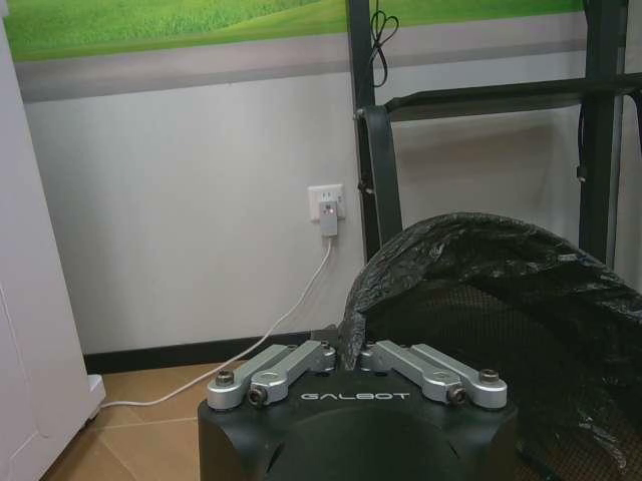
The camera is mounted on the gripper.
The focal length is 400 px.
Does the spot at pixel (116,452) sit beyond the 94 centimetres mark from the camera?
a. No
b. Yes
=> a
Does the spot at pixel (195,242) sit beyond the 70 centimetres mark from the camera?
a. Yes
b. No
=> a
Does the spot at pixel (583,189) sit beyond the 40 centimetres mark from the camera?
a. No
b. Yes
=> b
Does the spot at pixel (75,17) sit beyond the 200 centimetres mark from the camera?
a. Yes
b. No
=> b
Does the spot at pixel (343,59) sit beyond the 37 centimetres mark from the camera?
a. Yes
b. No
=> a
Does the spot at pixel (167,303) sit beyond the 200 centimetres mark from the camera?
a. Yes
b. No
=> b
